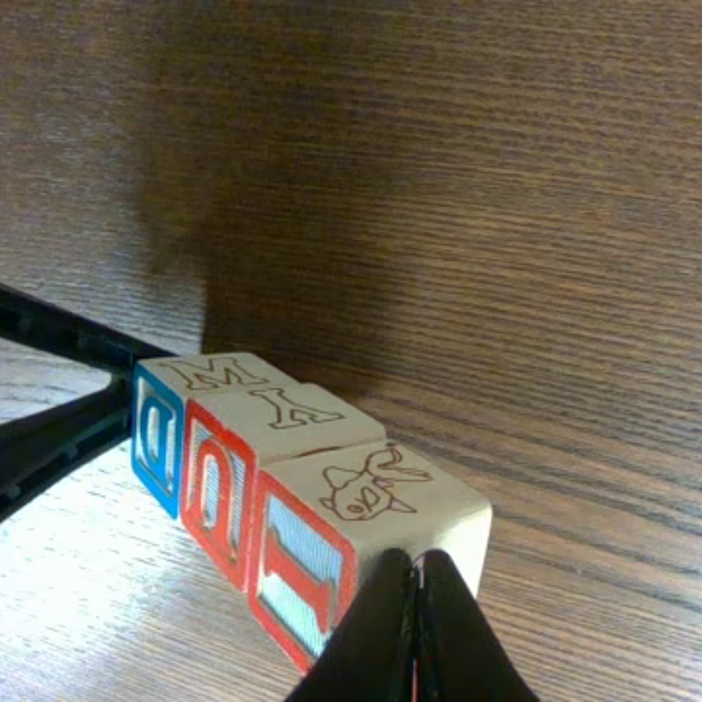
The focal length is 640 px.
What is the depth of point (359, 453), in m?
0.120
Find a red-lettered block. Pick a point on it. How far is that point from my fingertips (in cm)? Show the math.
Where the fingertips would meet: at (408, 581), depth ~ 9.5 cm
Red-lettered block: at (256, 428), depth ~ 12.3 cm
Forward = object depth - fingertip depth = 12.3 - 9.5 = 2.8 cm
Right of the fingertips ~ -3.0 cm
Down from the fingertips ~ -1.9 cm
Straight-line distance = sqrt(forward**2 + right**2 + down**2) = sqrt(2.8**2 + (-3.0)**2 + (-1.9)**2) = 4.5 cm
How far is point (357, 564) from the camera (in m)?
0.092
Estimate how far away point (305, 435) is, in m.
0.124
